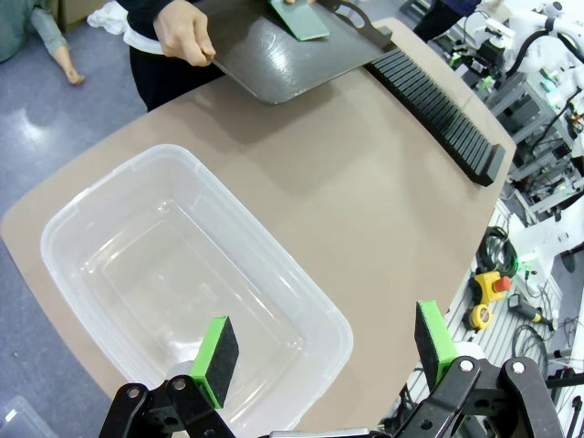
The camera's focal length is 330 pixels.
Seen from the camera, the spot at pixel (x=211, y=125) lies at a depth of 517 millimetres.
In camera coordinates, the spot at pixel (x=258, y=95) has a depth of 457 millimetres.
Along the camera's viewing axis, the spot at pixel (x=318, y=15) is 619 millimetres out.
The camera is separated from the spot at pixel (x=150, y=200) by 426 millimetres.
